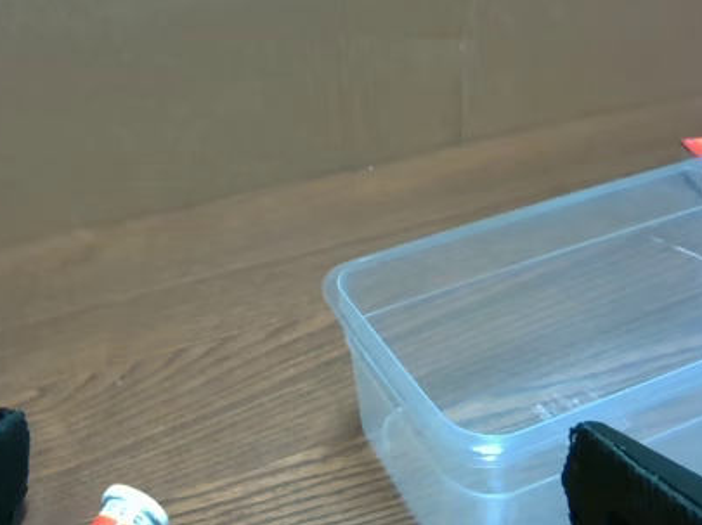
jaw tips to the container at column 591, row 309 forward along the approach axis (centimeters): 23.3
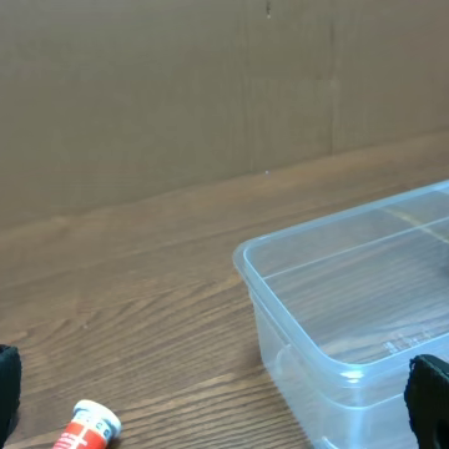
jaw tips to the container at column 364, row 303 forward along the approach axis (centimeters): 21.5
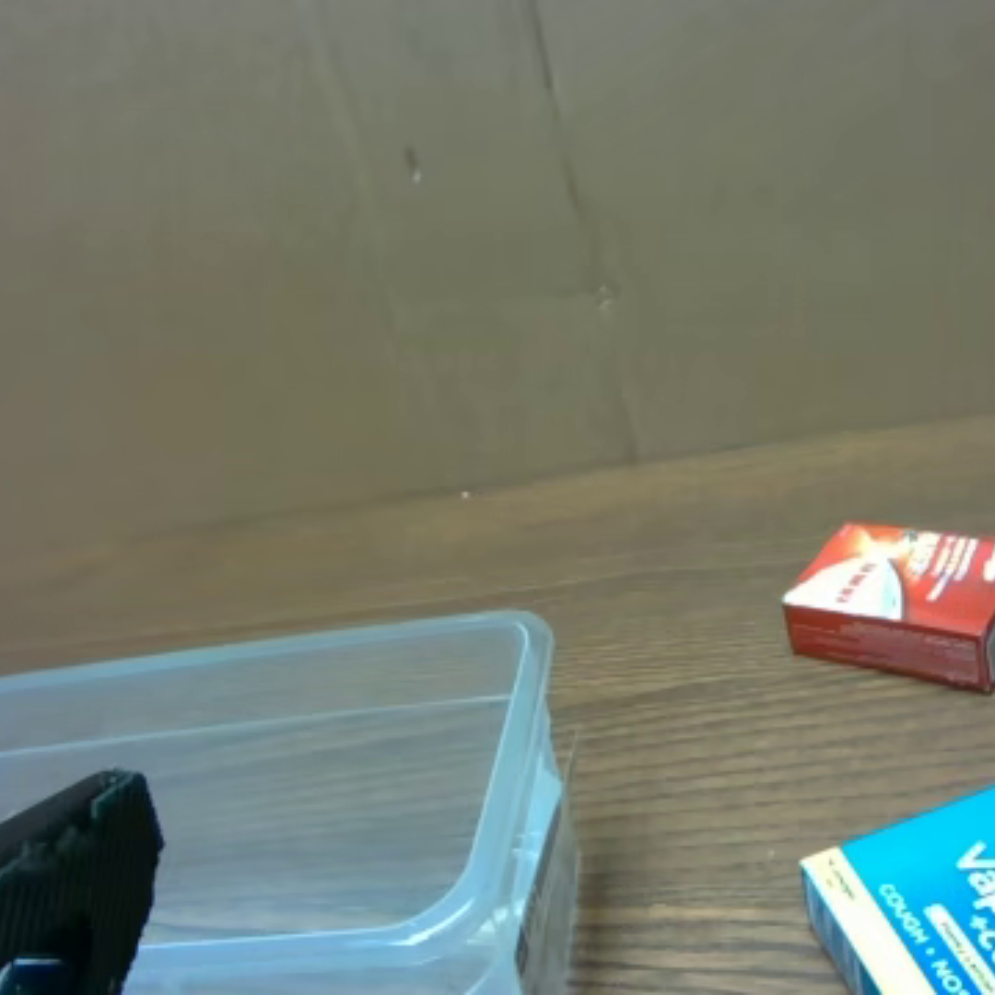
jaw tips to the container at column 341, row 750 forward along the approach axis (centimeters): 20.3
